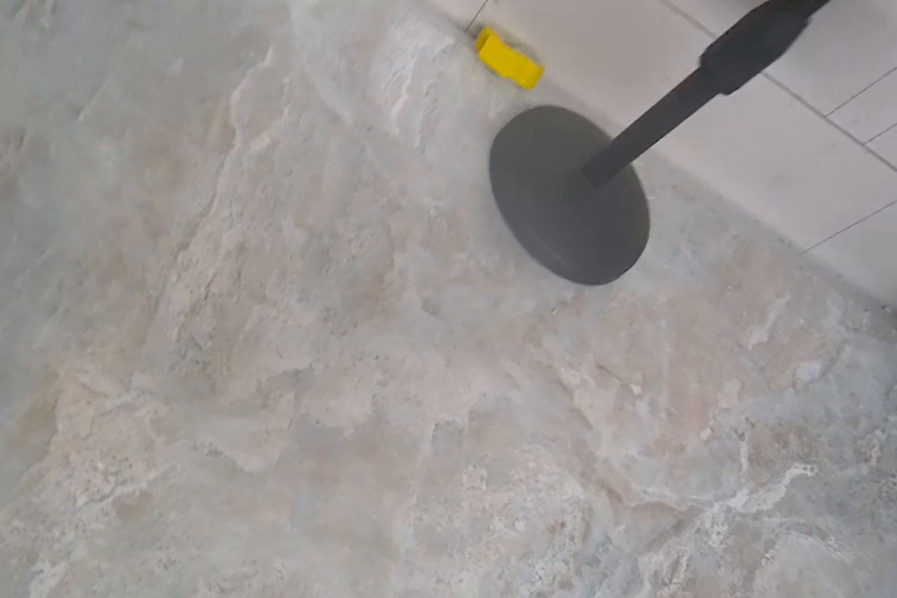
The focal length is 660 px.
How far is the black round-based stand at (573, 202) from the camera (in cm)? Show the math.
Physical size ≈ 10.8 cm
Edge pixels: (514, 118), (623, 273)
Apparent size = √((623 − 514)² + (273 − 118)²) = 189 px
Depth = focal length × physical size / apparent size = 660 × 10.8 / 189 = 37.7 cm
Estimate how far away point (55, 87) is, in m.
0.299
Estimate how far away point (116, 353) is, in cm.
26.8
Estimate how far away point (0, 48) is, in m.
0.295
